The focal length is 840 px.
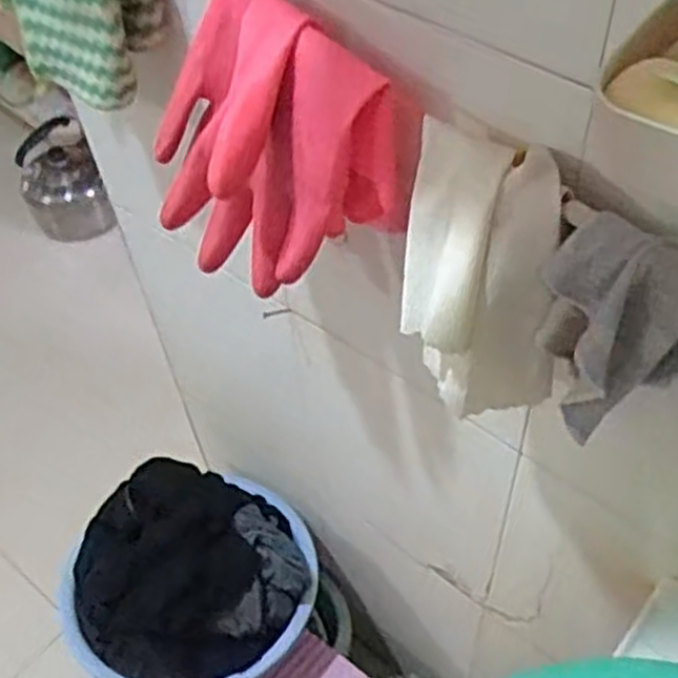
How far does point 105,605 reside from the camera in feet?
3.156

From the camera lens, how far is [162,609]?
3.029 feet

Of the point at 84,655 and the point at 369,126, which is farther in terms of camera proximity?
the point at 84,655

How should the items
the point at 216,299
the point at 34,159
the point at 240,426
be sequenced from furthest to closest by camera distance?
the point at 34,159
the point at 240,426
the point at 216,299

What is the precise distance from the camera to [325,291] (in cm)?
69.1

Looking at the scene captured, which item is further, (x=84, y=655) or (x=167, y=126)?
(x=84, y=655)

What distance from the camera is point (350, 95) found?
467 mm

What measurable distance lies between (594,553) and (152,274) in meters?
0.550

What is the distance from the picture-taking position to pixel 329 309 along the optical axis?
0.705 m

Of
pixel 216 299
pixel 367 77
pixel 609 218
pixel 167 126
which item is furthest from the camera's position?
pixel 216 299

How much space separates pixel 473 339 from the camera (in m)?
0.447

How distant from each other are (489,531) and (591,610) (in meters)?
0.114

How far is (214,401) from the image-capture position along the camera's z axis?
3.542 ft

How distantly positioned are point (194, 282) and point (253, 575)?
0.346 m

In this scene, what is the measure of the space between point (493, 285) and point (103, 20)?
13.15 inches

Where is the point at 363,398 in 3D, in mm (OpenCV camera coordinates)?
(22, 56, 774)

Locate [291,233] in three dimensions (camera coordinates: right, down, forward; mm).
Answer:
(-30, -66, 535)

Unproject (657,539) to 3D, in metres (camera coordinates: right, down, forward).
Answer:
(0.228, 0.144, 0.588)

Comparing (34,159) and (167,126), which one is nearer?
(167,126)

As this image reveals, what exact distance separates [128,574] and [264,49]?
26.27 inches

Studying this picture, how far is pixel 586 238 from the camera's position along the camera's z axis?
1.343 ft

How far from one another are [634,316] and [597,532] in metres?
0.295

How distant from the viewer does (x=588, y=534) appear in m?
0.663
